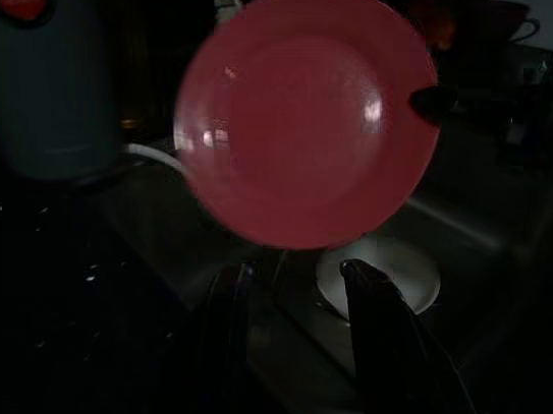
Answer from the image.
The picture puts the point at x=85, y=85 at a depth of 14.1 inches.
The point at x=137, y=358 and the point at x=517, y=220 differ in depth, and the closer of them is the point at x=137, y=358.
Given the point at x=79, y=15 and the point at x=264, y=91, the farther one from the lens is the point at x=79, y=15.
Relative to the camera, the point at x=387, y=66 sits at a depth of 11.6 inches.
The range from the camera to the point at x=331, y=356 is 18.4 inches.
